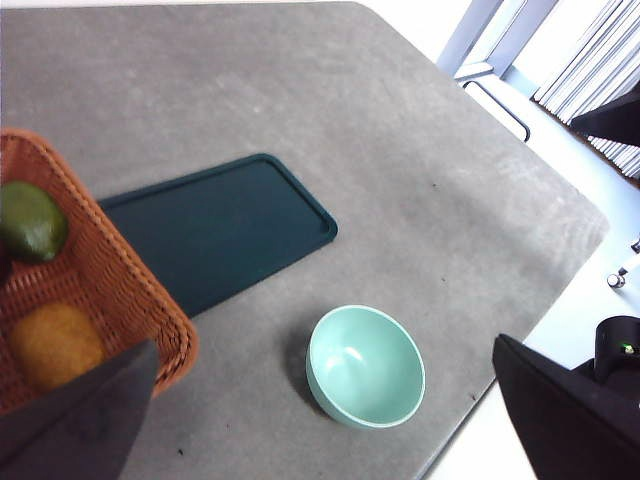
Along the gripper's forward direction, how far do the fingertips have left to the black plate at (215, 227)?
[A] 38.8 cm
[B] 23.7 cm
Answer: A
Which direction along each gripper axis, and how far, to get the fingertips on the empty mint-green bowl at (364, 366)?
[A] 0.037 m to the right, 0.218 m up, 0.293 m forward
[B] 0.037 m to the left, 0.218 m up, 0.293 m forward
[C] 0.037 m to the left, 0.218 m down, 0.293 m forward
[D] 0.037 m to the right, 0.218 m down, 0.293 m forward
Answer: D
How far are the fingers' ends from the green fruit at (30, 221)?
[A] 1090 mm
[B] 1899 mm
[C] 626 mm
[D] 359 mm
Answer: D
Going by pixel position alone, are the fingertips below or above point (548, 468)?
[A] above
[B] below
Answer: A
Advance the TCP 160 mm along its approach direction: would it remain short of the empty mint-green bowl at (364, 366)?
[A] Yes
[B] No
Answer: A
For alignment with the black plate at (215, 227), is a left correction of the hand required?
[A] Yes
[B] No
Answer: A
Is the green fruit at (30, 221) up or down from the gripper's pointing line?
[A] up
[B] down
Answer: B
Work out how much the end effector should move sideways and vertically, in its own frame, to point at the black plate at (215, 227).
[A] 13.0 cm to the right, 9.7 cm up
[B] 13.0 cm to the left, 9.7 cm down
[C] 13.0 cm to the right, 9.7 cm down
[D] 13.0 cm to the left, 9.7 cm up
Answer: B
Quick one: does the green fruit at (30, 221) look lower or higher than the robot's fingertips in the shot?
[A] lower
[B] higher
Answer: B
